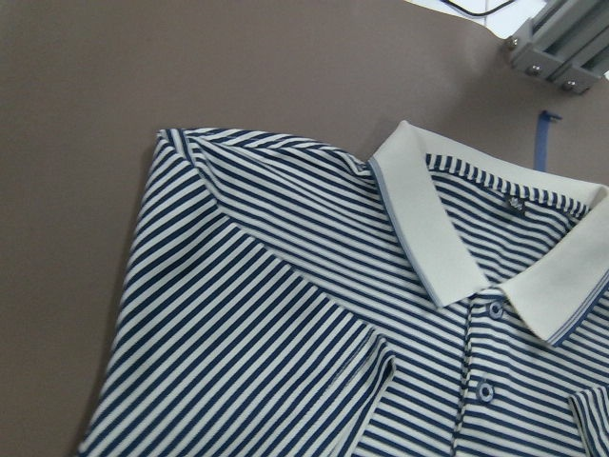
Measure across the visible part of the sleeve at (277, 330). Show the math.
Actual size: about 13.9 cm
Edges: (124, 291), (392, 360)
Size in pixels = sqrt((392 - 124)^2 + (360 - 291)^2) = 277 px
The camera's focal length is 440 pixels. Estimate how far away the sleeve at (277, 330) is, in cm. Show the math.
Distance = focal length * actual size / size in pixels = 440 * 13.9 / 277 = 22.1 cm
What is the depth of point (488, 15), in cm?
51.8
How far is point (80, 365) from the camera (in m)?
0.21
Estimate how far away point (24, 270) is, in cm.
21.5
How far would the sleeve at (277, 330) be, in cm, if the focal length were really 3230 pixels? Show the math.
Distance = focal length * actual size / size in pixels = 3230 * 13.9 / 277 = 162.1 cm
